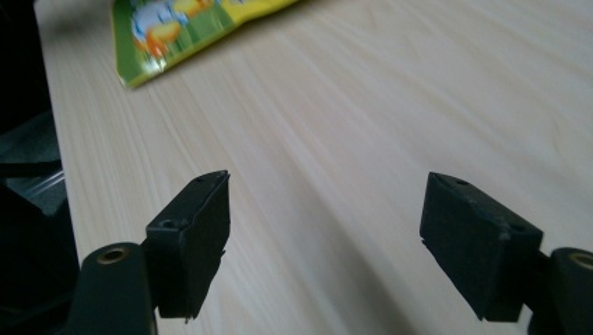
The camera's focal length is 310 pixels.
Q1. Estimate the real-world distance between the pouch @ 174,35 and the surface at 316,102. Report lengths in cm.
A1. 13.3

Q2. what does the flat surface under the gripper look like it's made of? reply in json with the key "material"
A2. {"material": "light wood or wood-look laminate"}

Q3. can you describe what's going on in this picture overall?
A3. two black gripper fingers reach in from the bottom left and right over a pale, wood-grained tabletop, with nothing held between them. a colourful green and yellow packet is partly visible near the top left. past the table's left edge it's mostly dark.

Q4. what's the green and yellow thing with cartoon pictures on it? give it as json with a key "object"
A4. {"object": "a packet or pouch, only partly in view"}

